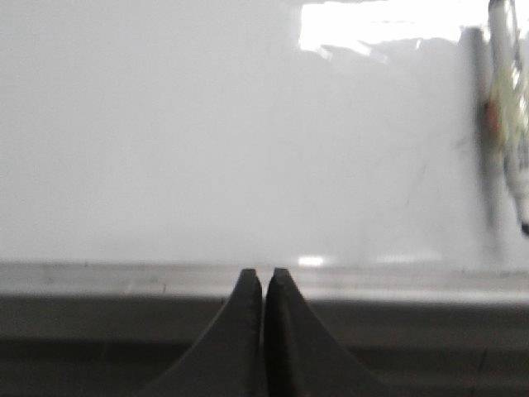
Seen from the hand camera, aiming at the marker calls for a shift up.
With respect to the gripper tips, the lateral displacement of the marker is 143 mm to the right.
